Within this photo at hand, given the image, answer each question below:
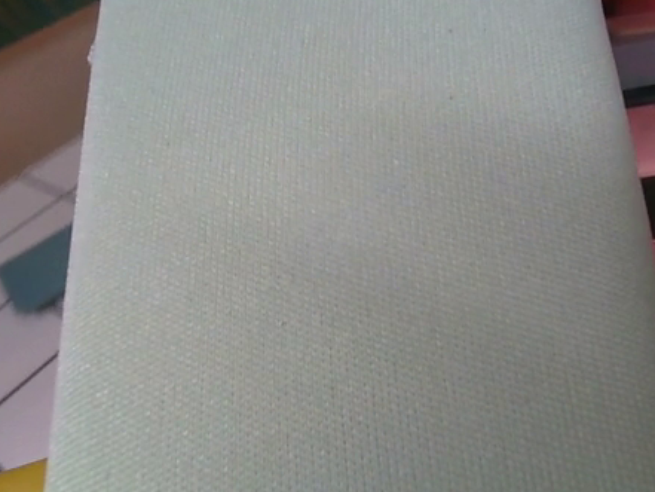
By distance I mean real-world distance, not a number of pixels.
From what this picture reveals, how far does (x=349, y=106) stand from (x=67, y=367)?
1.82 inches

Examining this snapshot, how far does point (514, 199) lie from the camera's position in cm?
6.9

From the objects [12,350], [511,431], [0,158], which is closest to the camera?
[511,431]

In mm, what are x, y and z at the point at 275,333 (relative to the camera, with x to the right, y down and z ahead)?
(-6, 10, 67)

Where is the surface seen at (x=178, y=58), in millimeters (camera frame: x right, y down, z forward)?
(-20, -25, 80)

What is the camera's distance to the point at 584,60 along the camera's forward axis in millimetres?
73

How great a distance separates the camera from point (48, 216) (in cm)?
59.2

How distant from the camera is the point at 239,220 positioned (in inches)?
2.81

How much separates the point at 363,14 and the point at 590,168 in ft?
0.119

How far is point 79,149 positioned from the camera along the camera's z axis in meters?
0.697

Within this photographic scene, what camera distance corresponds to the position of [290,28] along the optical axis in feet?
0.261

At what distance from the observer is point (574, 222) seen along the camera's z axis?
0.221 ft

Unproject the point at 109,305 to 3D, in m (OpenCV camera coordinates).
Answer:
(-0.026, 0.007, 0.070)

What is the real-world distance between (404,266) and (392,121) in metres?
0.019

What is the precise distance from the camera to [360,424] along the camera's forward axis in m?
0.063

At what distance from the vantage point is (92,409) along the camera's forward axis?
6.6 centimetres

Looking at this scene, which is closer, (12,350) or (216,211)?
(216,211)

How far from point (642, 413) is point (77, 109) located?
0.799 metres

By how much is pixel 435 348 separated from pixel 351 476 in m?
0.016

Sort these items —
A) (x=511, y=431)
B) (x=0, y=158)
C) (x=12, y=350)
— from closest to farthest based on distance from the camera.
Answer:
(x=511, y=431) → (x=12, y=350) → (x=0, y=158)

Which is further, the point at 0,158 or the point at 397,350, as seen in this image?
the point at 0,158
